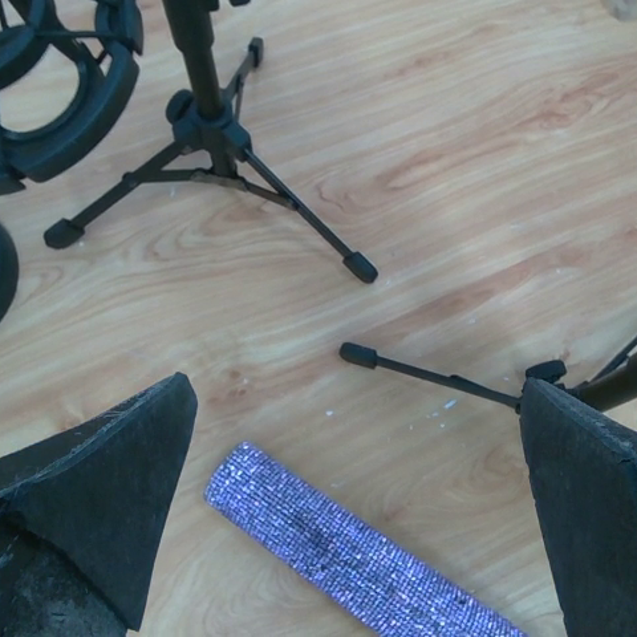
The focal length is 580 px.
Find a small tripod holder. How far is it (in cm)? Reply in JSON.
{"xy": [202, 113], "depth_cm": 29.8}
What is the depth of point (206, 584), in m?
0.294
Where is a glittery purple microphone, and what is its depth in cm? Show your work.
Location: (385, 587)
Opposite edges: (336, 601), (382, 535)
Apparent span = sqrt((382 - 336)^2 + (601 - 535)^2) = 80 px
True span: about 3.8 cm
Distance from the camera = focal length * true span / apparent span = 580 * 3.8 / 80 = 27.6 cm
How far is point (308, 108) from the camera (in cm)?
39.9
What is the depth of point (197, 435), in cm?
31.8
